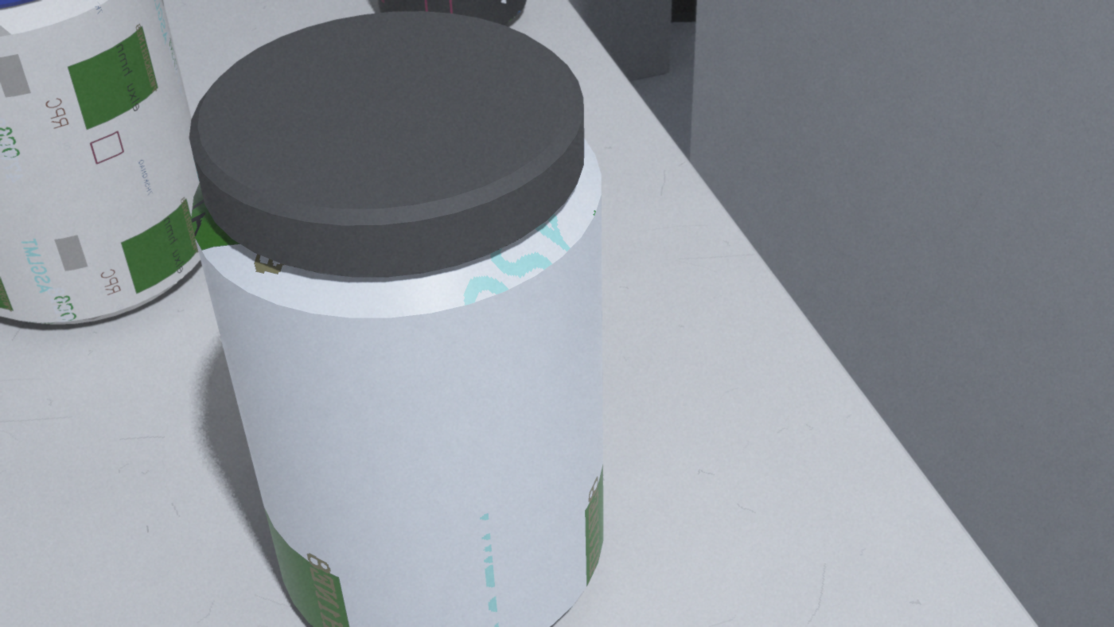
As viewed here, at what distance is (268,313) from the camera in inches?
9.50

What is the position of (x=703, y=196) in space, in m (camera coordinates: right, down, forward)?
(0.050, -0.040, 0.451)

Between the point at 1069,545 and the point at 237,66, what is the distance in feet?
1.84

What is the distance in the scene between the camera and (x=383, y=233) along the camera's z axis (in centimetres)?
22.6

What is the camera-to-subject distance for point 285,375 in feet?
0.82

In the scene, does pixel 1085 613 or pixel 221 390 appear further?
pixel 1085 613

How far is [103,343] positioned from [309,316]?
189mm

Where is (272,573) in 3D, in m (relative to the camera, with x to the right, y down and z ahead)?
(-0.072, 0.065, 0.332)

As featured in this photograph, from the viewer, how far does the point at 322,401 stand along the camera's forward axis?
0.822 ft

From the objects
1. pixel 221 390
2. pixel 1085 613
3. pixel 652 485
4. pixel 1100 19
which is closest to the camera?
pixel 652 485

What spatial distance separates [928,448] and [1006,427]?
0.10 m

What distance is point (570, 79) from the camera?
10.09 inches

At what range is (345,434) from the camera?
10.04 inches

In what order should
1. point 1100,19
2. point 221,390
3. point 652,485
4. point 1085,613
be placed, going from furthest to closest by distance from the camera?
point 1085,613 → point 1100,19 → point 221,390 → point 652,485

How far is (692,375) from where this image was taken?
0.38 m

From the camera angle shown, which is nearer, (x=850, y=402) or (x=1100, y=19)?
(x=850, y=402)

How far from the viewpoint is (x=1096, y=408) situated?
0.64 metres

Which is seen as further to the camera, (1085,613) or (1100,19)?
(1085,613)

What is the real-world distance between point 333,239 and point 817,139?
670 millimetres

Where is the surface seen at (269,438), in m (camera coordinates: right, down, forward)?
(-0.059, 0.026, 0.270)

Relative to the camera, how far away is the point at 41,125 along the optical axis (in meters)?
0.36

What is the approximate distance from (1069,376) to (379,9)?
0.38 m

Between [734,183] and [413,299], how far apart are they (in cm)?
79.7
